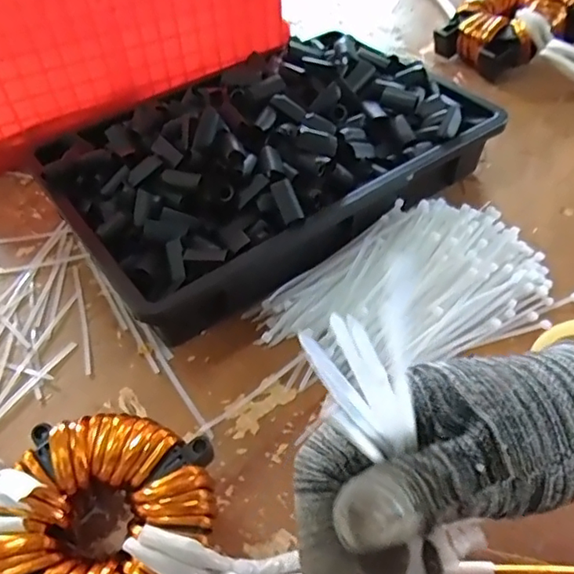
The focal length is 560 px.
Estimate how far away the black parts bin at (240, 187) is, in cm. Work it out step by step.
Edge pixels: (131, 313), (502, 108)
Physical span ≈ 37.5 cm
Span in the image = √((502 - 131)² + (313 - 108)²) = 424 px
Depth = focal length · physical span / span in the image = 560 · 37.5 / 424 = 49.5 cm
